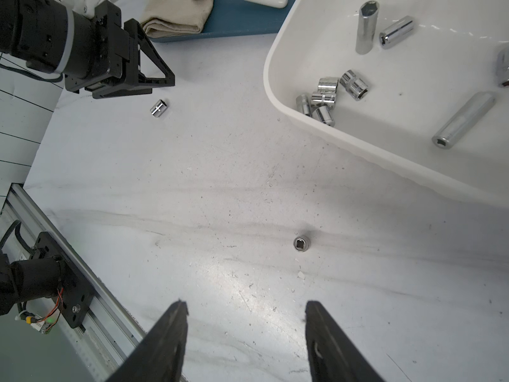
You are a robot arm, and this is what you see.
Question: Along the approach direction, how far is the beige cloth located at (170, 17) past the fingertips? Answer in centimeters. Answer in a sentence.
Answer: Along where the gripper points, the separation between its tips and the beige cloth located at (170, 17) is 36.0 centimeters.

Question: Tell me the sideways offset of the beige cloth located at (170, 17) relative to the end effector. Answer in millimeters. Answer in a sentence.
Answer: Taken left-right from the claw, the beige cloth located at (170, 17) is located 126 millimeters to the left.

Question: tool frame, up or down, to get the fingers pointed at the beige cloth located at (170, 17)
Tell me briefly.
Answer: Go up.

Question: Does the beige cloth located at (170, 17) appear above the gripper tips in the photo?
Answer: Yes.

